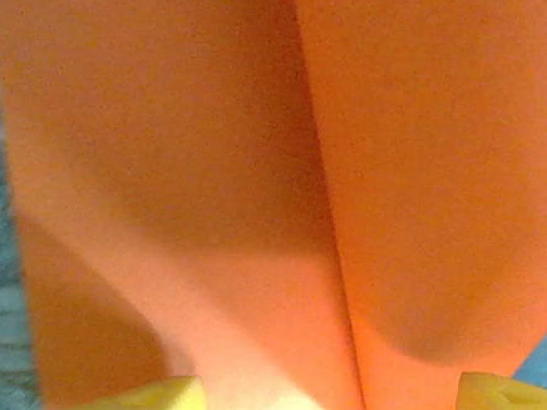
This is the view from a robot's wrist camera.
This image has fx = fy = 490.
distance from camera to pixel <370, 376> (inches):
5
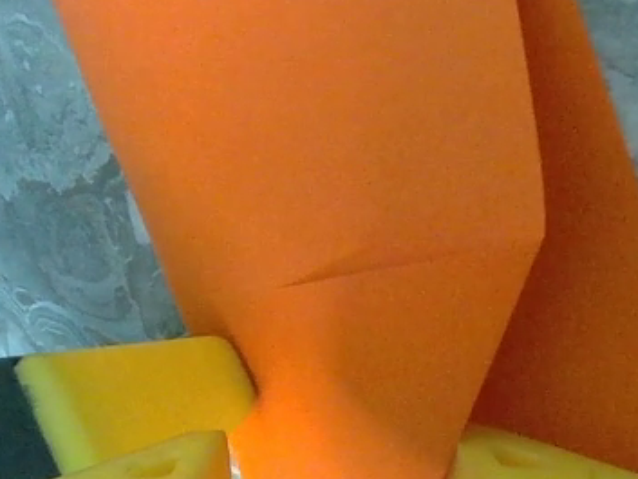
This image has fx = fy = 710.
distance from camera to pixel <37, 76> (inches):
6
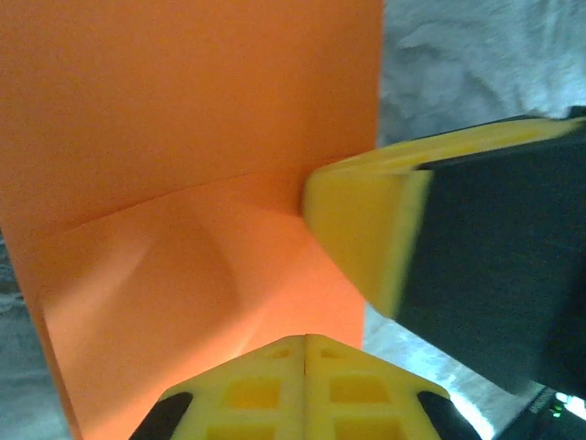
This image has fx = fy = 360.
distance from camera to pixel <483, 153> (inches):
3
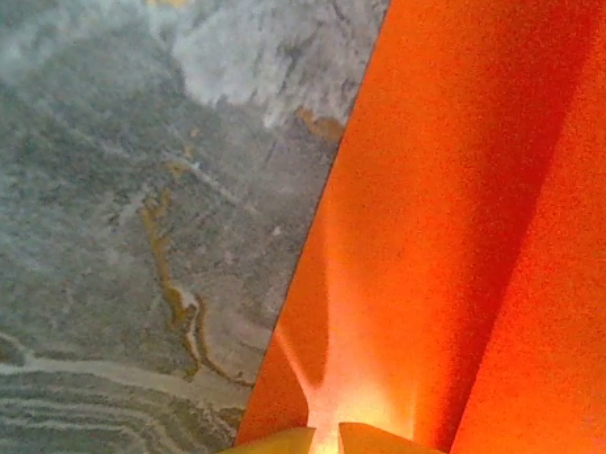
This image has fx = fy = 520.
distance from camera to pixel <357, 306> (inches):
3
